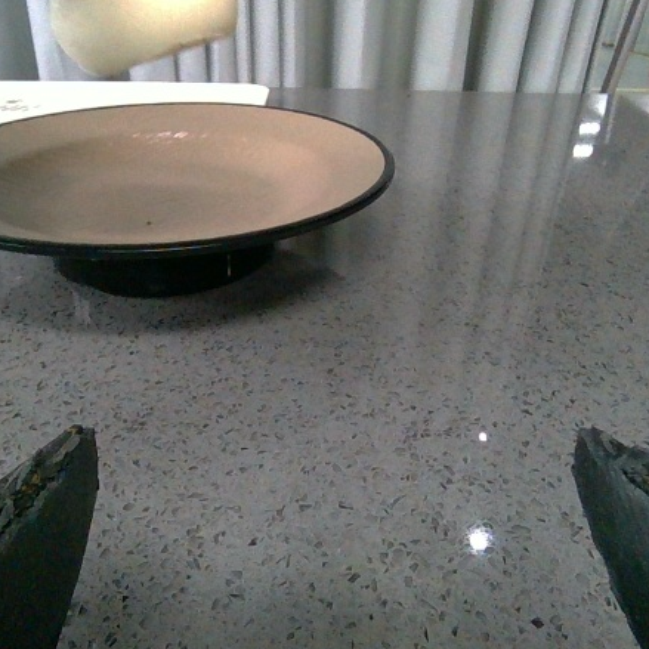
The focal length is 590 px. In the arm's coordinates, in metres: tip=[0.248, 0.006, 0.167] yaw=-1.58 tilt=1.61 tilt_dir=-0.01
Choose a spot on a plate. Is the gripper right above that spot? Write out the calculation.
Plate: pixel (154, 179)
Where the gripper would land: (319, 642)
Error right in the image ≈ -0.079 m
Error up in the image ≈ 0.256 m
Image right, in the arm's axes = (cos(yaw), sin(yaw)) = (cos(-1.58), sin(-1.58)) = (-0.009, -1.000)
Image up, in the arm's axes = (-sin(yaw), cos(yaw)) = (1.000, -0.009)
Move = error right × image right + error up × image up = -0.079 × (-0.009, -1.000) + 0.256 × (1.000, -0.009) = (0.257, 0.077) m
Goal = tip + move = (0.248, 0.006) + (0.257, 0.077) = (0.505, 0.083) m
Distance to move = √(0.257² + 0.077²) = 0.268 m
Lined up (within 0.02 m)? 0.268 ≥ 0.02, so no
